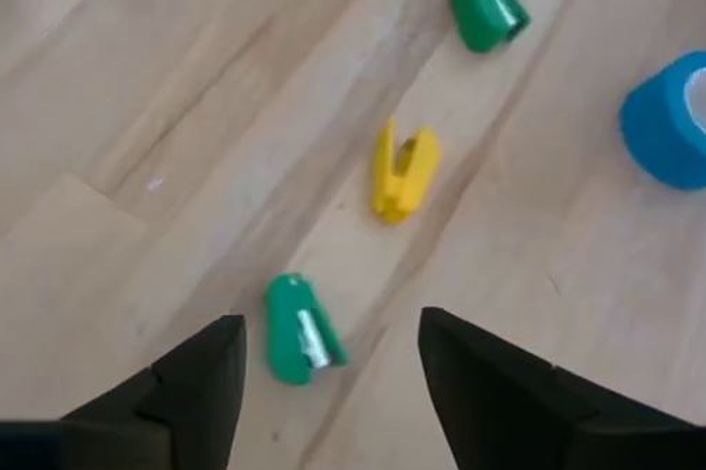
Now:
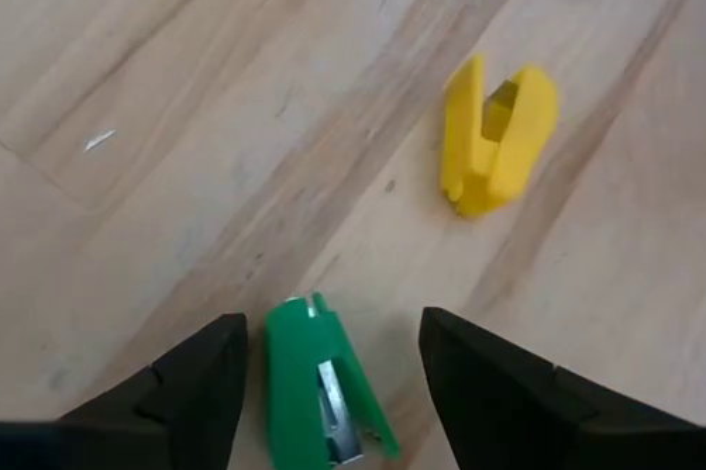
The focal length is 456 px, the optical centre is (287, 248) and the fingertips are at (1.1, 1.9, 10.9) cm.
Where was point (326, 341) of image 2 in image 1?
[305, 300]
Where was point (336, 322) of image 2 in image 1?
[311, 289]
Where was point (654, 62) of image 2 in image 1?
[511, 119]
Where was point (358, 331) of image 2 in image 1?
[325, 294]
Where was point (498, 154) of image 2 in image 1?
[403, 184]
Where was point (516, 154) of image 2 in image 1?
[414, 184]
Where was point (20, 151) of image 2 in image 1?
[107, 192]
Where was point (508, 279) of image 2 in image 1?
[419, 260]
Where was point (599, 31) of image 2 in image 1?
[474, 100]
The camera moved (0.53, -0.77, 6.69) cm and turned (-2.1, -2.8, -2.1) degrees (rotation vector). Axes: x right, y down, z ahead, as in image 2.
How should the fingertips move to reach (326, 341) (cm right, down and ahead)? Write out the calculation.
Match in image 1: (305, 300)
Lens distortion: small
Without the rotation = (305, 300) rotated by (2.1, 2.8, 2.1) degrees = (326, 284)
Disparity in y = 284 - 341 = -57 px
Pixels from centre = 284 - 248 = 36 px
Depth = (focal length * move down - pixels from centre * move ahead) / disparity = (456 * (-0.77) - 36 * 6.69) / (-57) = (-351.12 - 240.84) / (-57) = -591.96 / (-57) = 10.4 cm
Right of the camera = (x - centre x) * depth / focal length = (326 - 287) * 10.4 / 456 = 0.9 cm
Down from the camera = (y - centre y) * depth / focal length = (341 - 248) * 10.4 / 456 = 2.1 cm
Offset = (right, down, depth) - fingertips = (0.9, 2.1, 10.4) - (1.1, 1.9, 10.9) = (-0.2, 0.2, -0.5) cm
If I closed now, would that point be between the fingertips? yes
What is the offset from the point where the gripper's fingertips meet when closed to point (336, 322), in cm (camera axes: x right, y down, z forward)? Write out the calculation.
Match in image 1: (311, 289)
Lens distortion: small
Without the rotation = (311, 289) rotated by (2.1, 2.8, 2.1) degrees = (332, 274)
Disparity in y = 274 - 322 = -48 px
Pixels from centre = 274 - 248 = 26 px
Depth = (focal length * move down - pixels from centre * move ahead) / disparity = (456 * (-0.77) - 26 * 6.69) / (-48) = (-351.12 - 173.94) / (-48) = -525.06 / (-48) = 10.9 cm
Right of the camera = (x - centre x) * depth / focal length = (336 - 287) * 10.9 / 456 = 1.2 cm
Down from the camera = (y - centre y) * depth / focal length = (322 - 248) * 10.9 / 456 = 1.8 cm
Offset = (right, down, depth) - fingertips = (1.2, 1.8, 10.9) - (1.1, 1.9, 10.9) = (0.1, -0.1, 0.0) cm
If I closed now, would that point be between the fingertips? yes
